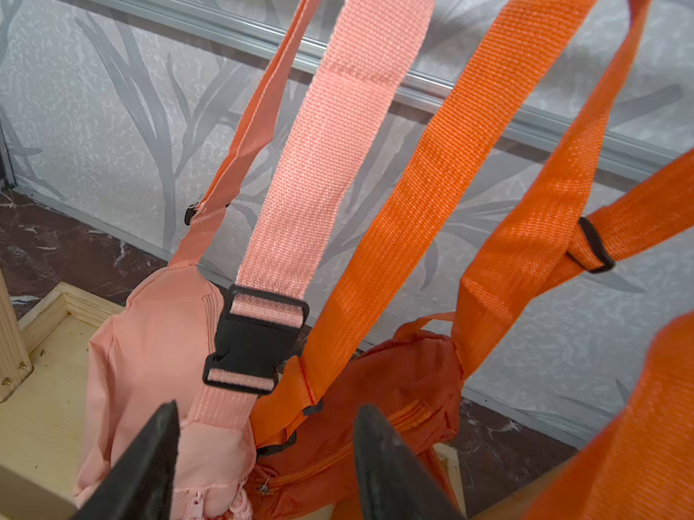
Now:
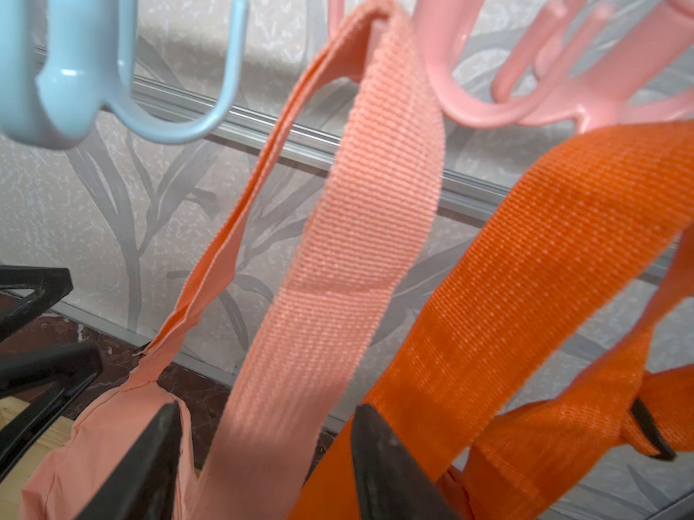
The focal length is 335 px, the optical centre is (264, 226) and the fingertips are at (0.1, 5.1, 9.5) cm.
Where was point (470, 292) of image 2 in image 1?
[457, 110]
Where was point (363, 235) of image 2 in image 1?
[376, 28]
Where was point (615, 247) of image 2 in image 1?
[552, 36]
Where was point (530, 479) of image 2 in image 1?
[502, 301]
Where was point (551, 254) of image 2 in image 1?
[513, 59]
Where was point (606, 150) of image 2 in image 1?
out of view
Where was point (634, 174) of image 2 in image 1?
out of view
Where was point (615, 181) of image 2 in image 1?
out of view
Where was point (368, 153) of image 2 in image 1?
out of view
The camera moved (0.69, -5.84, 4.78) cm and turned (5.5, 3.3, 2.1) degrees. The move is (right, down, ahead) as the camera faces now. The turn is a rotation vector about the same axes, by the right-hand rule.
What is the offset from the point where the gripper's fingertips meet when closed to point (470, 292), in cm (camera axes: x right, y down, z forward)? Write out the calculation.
Match in image 1: (457, 110)
Lens distortion: small, but non-square pixels can throw off triangulation
Estimated depth ≈ 11.4 cm
Right of the camera = (x − centre x) × depth ÷ focal length = (470 − 264) × 11.4 ÷ 335 = 7.0 cm
Down from the camera = (y − centre y) × depth ÷ focal length = (292 − 226) × 11.4 ÷ 335 = 2.2 cm
From the fingertips = (right, down, depth) − fingertips = (7.0, 2.2, 11.4) − (0.1, 5.1, 9.5) = (6.9, -2.9, 1.9) cm
Between the fingers? no
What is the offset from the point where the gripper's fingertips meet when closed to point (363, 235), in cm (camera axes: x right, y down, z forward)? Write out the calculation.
Match in image 1: (376, 28)
Lens distortion: small, but non-square pixels can throw off triangulation
Estimated depth ≈ 8.4 cm
Right of the camera = (x − centre x) × depth ÷ focal length = (363 − 264) × 8.4 ÷ 335 = 2.5 cm
Down from the camera = (y − centre y) × depth ÷ focal length = (235 − 226) × 8.4 ÷ 335 = 0.2 cm
From the fingertips = (right, down, depth) − fingertips = (2.5, 0.2, 8.4) − (0.1, 5.1, 9.5) = (2.4, -4.9, -1.1) cm
Between the fingers? no
